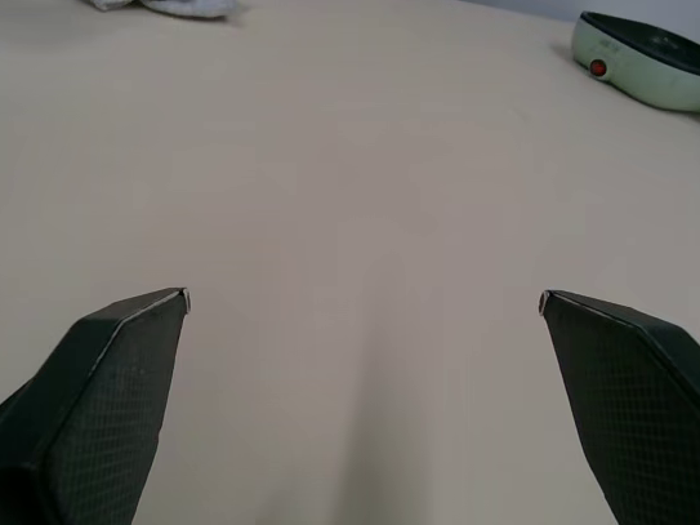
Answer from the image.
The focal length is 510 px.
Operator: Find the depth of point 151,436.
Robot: about 8.1 centimeters
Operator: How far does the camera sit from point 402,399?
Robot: about 15.6 centimeters
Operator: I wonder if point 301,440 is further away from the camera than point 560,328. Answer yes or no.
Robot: yes
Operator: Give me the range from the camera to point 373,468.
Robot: about 13.7 centimeters
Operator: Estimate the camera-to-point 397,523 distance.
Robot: about 12.8 centimeters
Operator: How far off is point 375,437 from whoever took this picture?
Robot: about 14.4 centimeters
